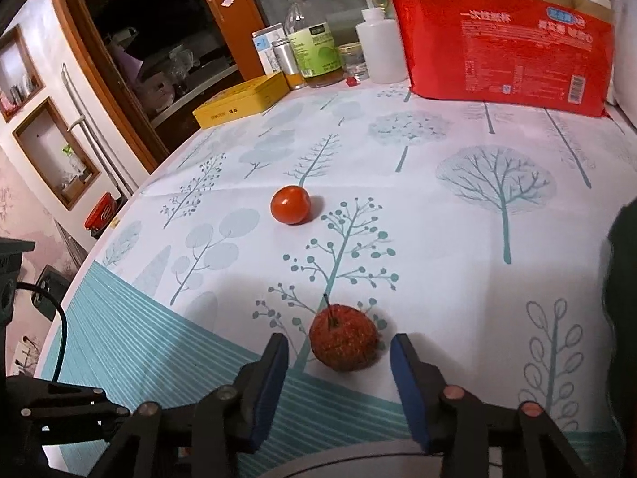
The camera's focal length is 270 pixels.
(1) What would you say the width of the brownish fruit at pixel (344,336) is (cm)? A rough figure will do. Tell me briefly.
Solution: Width-wise, the brownish fruit at pixel (344,336) comes in at 3 centimetres.
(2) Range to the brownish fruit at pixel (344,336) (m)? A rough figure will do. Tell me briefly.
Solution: In camera coordinates, the brownish fruit at pixel (344,336) has a depth of 0.11 metres.
